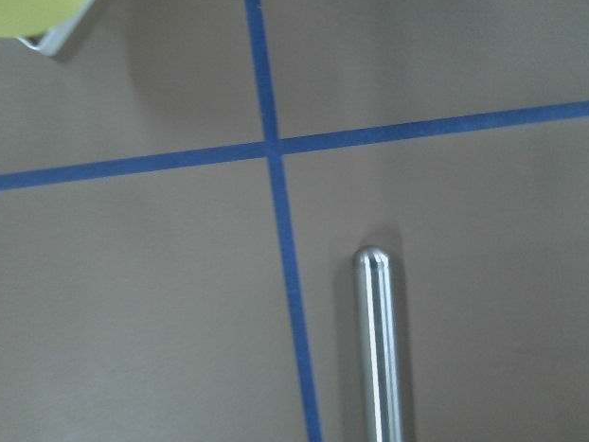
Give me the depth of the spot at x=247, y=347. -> 29.2cm
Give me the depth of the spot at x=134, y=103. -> 27.6cm
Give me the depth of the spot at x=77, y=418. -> 29.9cm
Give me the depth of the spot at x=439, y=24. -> 27.0cm
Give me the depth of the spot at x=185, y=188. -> 28.2cm
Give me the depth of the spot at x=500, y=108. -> 27.5cm
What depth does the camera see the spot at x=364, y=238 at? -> 28.4cm
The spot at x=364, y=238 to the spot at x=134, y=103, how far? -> 16.8cm
